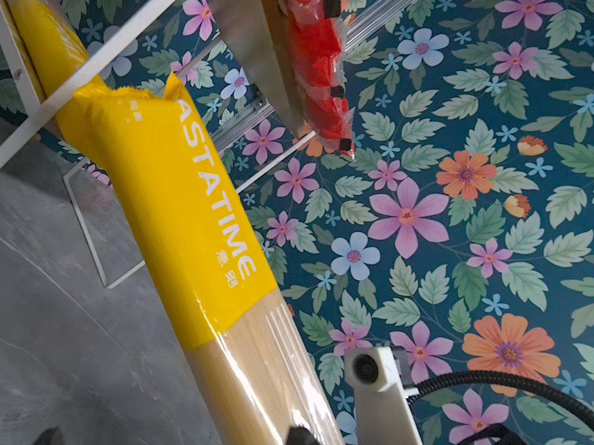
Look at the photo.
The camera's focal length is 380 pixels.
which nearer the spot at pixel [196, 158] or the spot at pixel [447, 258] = The spot at pixel [196, 158].
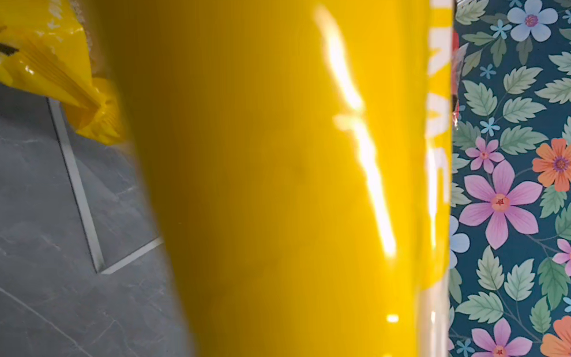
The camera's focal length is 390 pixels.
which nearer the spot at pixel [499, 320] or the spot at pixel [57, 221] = The spot at pixel [57, 221].
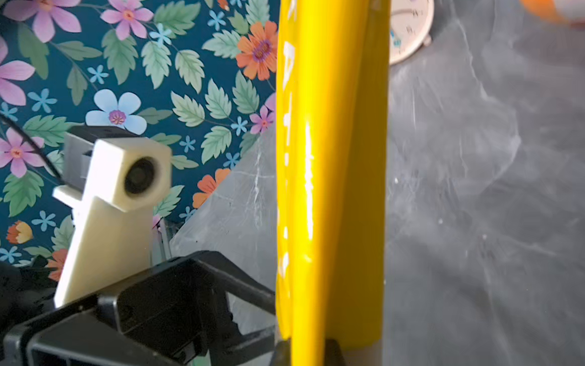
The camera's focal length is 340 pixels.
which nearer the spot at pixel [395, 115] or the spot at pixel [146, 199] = The spot at pixel [146, 199].
